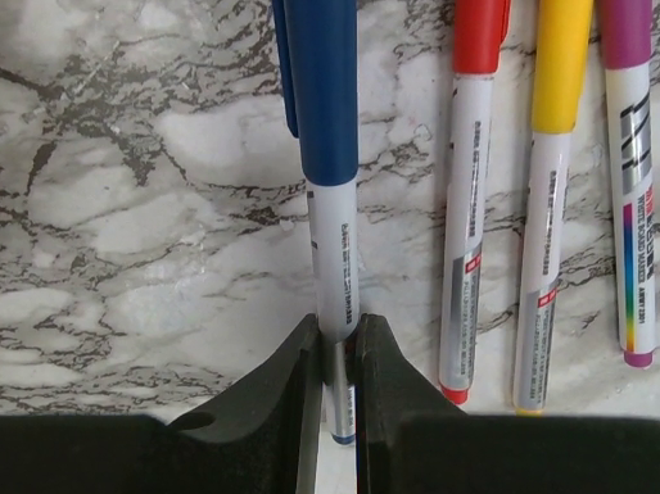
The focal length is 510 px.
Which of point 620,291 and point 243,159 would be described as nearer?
point 243,159

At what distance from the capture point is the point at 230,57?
12.0 centimetres

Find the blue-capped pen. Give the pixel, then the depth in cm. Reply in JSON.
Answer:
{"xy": [324, 64], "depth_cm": 8.1}

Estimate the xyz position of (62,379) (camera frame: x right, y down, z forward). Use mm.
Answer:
(-78, 39, 150)

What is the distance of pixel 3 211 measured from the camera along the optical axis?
130mm

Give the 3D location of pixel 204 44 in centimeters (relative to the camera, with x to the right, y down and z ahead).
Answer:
(-2.8, -4.6, 11.9)

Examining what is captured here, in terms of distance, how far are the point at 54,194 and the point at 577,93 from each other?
0.432 ft

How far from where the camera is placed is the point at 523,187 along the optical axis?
140 millimetres

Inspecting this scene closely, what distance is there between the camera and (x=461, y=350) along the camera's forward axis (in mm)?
150

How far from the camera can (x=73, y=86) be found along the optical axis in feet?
0.393

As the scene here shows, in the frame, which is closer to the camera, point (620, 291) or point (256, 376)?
point (256, 376)

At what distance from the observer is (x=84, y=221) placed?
133 millimetres

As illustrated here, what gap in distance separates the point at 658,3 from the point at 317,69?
10.0cm

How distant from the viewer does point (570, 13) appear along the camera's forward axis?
0.370 feet

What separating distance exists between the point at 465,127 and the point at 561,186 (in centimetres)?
3.2

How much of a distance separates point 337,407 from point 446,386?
0.127 ft

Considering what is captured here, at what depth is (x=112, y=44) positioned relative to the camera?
0.384 ft

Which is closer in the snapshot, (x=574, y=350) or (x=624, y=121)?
(x=624, y=121)
